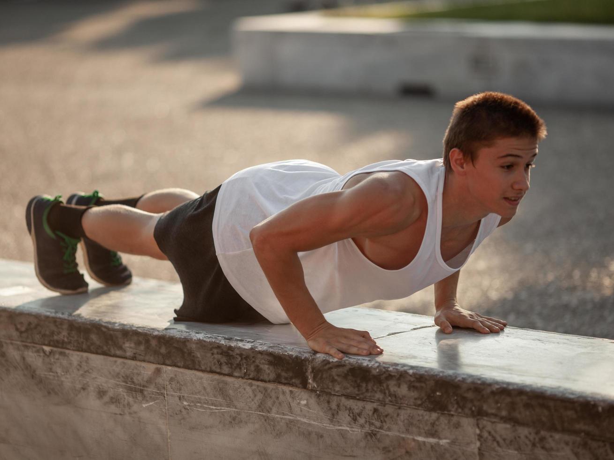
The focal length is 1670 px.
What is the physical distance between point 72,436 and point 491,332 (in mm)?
1518

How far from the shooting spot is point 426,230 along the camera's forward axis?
4922 millimetres

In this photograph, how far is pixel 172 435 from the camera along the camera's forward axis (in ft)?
17.6

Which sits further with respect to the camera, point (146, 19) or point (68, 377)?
point (146, 19)

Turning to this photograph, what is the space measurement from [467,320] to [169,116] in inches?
539

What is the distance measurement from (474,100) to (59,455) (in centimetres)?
208

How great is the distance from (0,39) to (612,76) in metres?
14.7

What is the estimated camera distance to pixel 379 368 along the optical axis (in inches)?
180

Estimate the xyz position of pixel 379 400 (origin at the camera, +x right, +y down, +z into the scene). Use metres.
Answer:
(0.20, 0.47, 4.61)

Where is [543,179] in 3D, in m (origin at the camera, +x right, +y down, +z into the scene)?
(1.89, -0.40, 13.31)

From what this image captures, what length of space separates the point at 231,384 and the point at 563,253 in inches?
209

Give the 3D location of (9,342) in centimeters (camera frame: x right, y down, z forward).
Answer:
(-104, 39, 583)

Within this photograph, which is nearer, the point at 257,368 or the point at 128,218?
the point at 257,368

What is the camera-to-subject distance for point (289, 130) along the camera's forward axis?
16984mm

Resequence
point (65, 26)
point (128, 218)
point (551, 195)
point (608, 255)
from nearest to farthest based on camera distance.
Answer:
point (128, 218) → point (608, 255) → point (551, 195) → point (65, 26)

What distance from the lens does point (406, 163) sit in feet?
16.4

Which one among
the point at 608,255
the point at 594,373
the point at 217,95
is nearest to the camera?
the point at 594,373

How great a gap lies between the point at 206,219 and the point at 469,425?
1.60 meters

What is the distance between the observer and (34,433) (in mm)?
5917

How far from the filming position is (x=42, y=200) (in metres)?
6.55

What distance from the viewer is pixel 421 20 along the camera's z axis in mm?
22596

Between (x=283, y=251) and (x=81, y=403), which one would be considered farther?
(x=81, y=403)

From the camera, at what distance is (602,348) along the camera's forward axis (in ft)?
16.1
